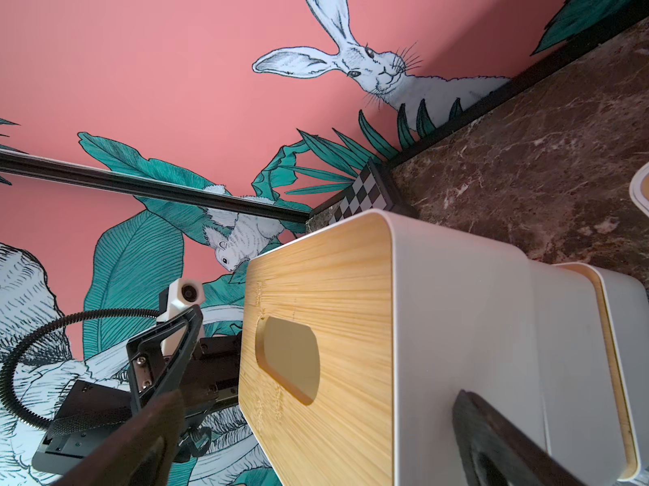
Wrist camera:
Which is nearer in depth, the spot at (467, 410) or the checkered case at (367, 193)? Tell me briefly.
The spot at (467, 410), I think.
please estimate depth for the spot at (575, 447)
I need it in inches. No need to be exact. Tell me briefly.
5 inches from the camera.
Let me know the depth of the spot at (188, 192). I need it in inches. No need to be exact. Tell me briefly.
That's 28 inches.
